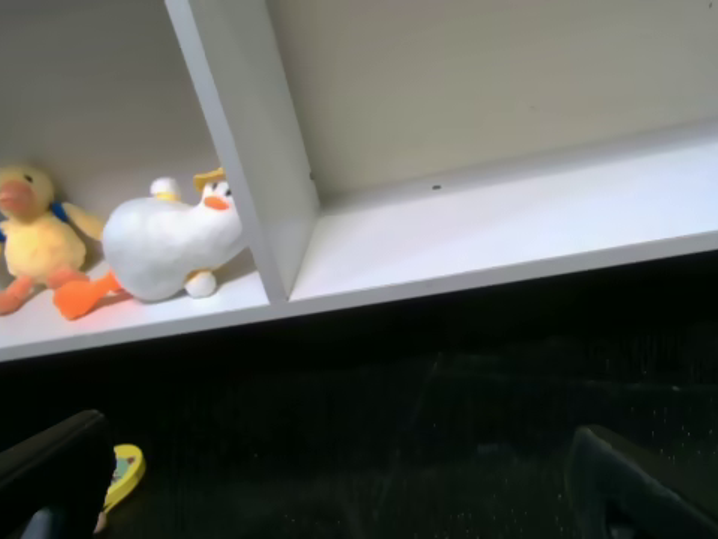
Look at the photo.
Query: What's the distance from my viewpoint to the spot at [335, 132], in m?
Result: 0.466 m
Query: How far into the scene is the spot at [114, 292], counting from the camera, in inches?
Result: 14.8 in
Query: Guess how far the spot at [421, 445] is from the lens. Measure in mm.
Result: 303 mm
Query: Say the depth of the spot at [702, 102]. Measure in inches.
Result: 17.4 in
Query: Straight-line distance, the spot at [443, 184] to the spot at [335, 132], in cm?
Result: 11.3 cm
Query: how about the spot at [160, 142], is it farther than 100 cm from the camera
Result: no
